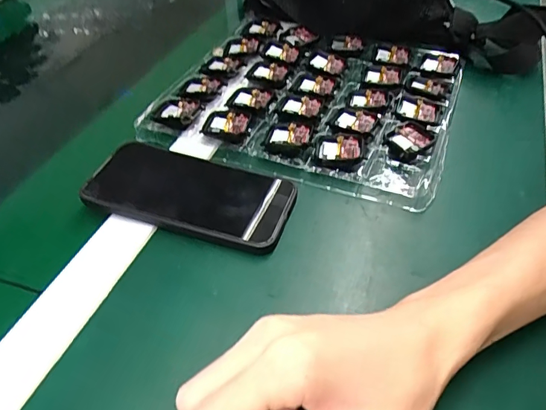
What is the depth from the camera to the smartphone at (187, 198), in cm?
36.5
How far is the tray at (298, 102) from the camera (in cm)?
47.4
